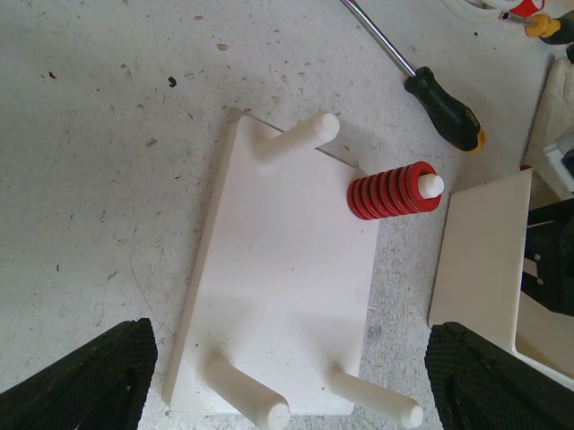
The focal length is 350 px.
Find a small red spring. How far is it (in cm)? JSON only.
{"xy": [390, 192], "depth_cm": 20.7}
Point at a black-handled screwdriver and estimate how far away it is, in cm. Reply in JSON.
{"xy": [444, 107], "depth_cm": 30.5}
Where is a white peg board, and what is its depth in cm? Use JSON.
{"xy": [287, 270], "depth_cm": 20.4}
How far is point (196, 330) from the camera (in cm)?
17.2
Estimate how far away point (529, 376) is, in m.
0.065
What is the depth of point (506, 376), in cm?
6.7
